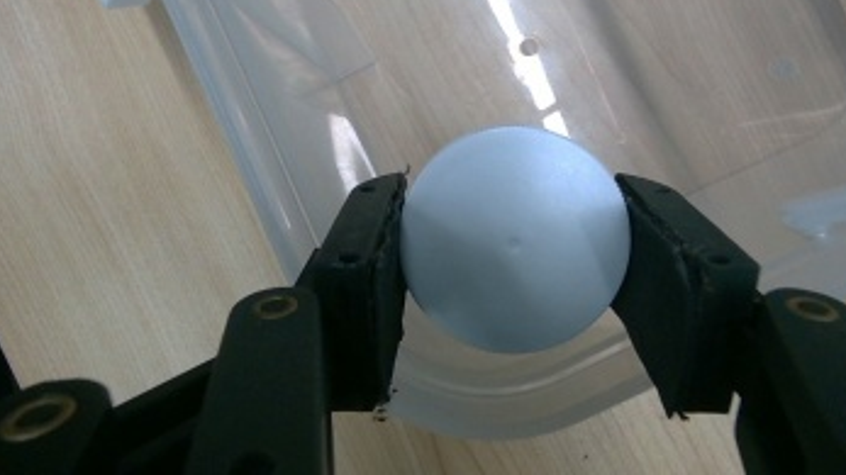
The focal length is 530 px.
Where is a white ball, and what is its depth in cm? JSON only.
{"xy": [515, 215], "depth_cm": 8.6}
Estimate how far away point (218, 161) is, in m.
0.192
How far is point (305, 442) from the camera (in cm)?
4.9
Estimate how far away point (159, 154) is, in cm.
19.3
